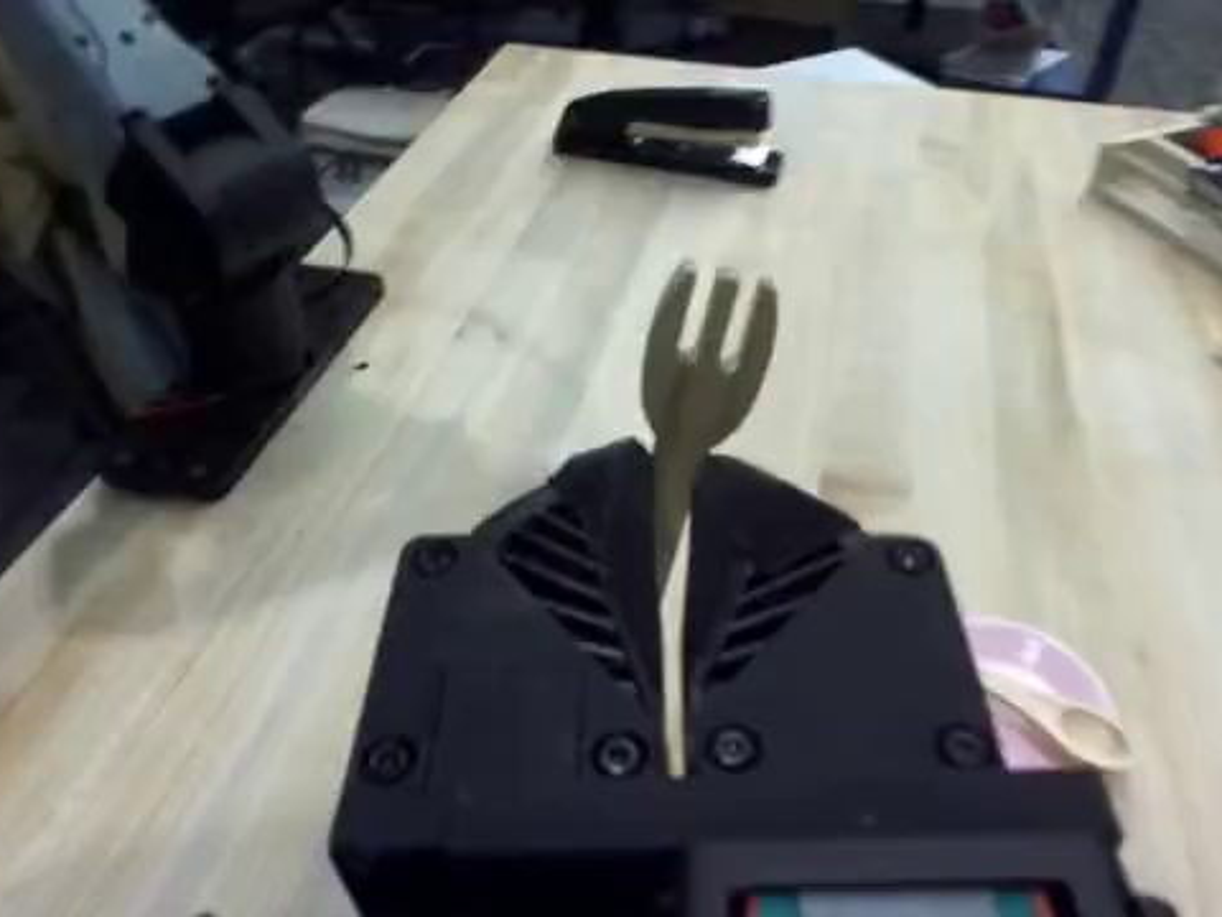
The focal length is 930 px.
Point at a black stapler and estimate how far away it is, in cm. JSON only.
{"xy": [663, 128], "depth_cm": 70.3}
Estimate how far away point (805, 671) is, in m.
0.14
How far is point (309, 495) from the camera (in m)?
0.47
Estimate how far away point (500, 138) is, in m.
0.78
